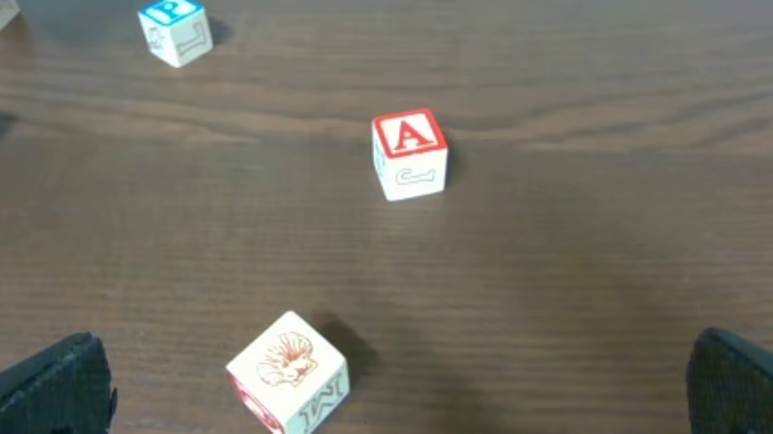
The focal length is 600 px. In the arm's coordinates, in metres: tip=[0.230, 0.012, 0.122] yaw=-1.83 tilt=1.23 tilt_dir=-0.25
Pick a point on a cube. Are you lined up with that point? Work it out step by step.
Cube: at (409, 147)
Where the gripper would land if lowered vertically: below the picture
Offset right in the picture: about 0.006 m
Offset up in the picture: about 0.160 m
Picture right, in the arm's axes = (cos(yaw), sin(yaw)) = (cos(-1.83), sin(-1.83)) = (-0.256, -0.967)
Picture up, in the arm's axes = (-sin(yaw), cos(yaw)) = (0.967, -0.256)
Move = offset right * picture right + offset up * picture up = 0.006 * (-0.256, -0.967) + 0.160 * (0.967, -0.256) = (0.153, -0.047) m
Target = tip + move = (0.230, 0.012) + (0.153, -0.047) = (0.383, -0.035) m
Distance to move = sqrt(0.153^2 + (-0.047)^2) = 0.160 m
Lined up (within 0.02 m)? 0.160 >= 0.02, so no
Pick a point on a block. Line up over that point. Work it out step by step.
Block: at (288, 372)
Where the gripper would land if lowered vertically: below the picture
Offset right in the picture: about -0.036 m
Offset up in the picture: about 0.050 m
Picture right, in the arm's axes = (cos(yaw), sin(yaw)) = (cos(-1.83), sin(-1.83)) = (-0.256, -0.967)
Picture up, in the arm's axes = (-sin(yaw), cos(yaw)) = (0.967, -0.256)
Move = offset right * picture right + offset up * picture up = -0.036 * (-0.256, -0.967) + 0.050 * (0.967, -0.256) = (0.058, 0.022) m
Target = tip + move = (0.230, 0.012) + (0.058, 0.022) = (0.288, 0.034) m
Distance to move = sqrt(0.058^2 + 0.022^2) = 0.062 m
Lined up already (within 0.02 m)? 0.062 >= 0.02, so no
